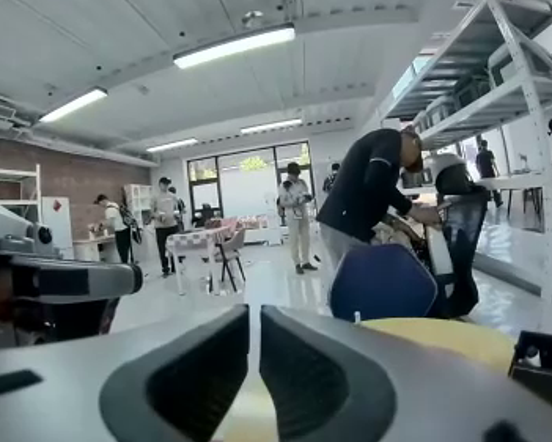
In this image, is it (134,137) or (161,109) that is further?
(134,137)

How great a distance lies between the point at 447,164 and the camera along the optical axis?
177.4 cm

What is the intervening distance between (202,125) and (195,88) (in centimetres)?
103.7

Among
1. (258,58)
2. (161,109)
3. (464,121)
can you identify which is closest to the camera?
(464,121)

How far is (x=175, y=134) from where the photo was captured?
14.292 ft

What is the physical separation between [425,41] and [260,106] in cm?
282.0

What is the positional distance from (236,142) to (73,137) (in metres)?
3.496

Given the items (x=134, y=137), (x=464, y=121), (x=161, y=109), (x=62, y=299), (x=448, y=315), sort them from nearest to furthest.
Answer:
1. (x=62, y=299)
2. (x=448, y=315)
3. (x=464, y=121)
4. (x=161, y=109)
5. (x=134, y=137)

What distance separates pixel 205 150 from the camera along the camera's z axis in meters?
4.631

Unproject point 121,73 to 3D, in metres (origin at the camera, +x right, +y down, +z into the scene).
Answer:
(-1.922, -1.829, 2.261)

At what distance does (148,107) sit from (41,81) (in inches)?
68.08

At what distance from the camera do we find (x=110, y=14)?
54.70 inches

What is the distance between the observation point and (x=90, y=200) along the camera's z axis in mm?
4230

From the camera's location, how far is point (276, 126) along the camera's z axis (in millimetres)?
4322

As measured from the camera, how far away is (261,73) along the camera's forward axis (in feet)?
9.875

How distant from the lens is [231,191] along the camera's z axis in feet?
15.499

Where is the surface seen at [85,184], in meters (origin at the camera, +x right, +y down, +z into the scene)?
(-4.044, -0.681, 4.110)

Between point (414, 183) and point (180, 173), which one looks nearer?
point (414, 183)

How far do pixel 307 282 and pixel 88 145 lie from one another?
16.933 feet

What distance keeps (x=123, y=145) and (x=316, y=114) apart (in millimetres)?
4152

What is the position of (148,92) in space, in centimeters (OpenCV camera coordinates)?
(-188.2, -189.6, 290.3)

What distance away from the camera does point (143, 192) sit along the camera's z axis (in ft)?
15.730

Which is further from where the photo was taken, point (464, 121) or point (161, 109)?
point (161, 109)
